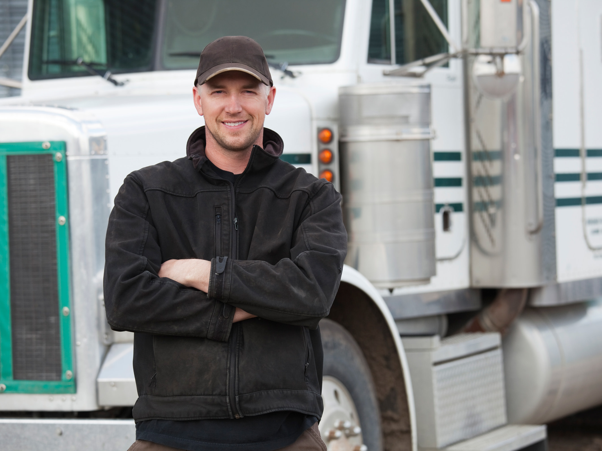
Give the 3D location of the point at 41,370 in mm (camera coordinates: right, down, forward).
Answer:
(-935, 522, 5908)

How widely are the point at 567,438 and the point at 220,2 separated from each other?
5.80 metres

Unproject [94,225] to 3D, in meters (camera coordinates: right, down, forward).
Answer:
(-0.74, 0.00, 5.85)

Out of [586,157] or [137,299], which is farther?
[586,157]

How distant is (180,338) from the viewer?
3894 millimetres

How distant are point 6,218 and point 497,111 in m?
3.39

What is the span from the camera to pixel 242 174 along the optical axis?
407cm

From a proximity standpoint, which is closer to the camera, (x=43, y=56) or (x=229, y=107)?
(x=229, y=107)

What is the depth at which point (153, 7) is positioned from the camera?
7.83m

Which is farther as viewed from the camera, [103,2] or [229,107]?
[103,2]

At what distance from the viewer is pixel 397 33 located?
8103 mm

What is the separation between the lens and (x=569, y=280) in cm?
909

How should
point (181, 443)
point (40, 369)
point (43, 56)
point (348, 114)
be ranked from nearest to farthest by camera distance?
point (181, 443) < point (40, 369) < point (348, 114) < point (43, 56)

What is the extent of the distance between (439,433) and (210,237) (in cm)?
424

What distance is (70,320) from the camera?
230 inches

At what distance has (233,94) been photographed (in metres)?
4.10

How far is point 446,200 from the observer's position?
8.39 meters

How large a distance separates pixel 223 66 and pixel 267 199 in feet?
1.13

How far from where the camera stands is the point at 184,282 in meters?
3.93

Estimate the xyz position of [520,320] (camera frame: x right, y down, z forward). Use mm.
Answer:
(1238, 538, 9259)

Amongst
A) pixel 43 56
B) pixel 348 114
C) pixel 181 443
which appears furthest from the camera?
pixel 43 56

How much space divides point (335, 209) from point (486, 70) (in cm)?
332

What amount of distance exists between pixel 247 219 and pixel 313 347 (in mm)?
423
